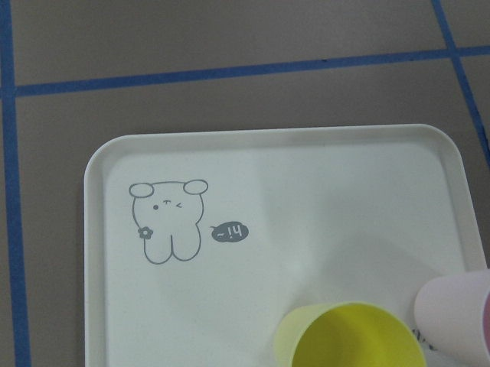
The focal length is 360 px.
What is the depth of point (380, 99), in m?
0.295
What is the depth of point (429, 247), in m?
0.276
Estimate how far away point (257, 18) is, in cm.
29.6
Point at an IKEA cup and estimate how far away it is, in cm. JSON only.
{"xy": [452, 311], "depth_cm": 22.7}
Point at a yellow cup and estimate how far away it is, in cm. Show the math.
Pixel: (353, 345)
Edges: (276, 334), (412, 334)
Size in pixels = 412 − 276 = 136 px
Actual size ≈ 8.5 cm
Distance = focal length × actual size ÷ size in pixels = 360 × 8.5 ÷ 136 = 22.5 cm
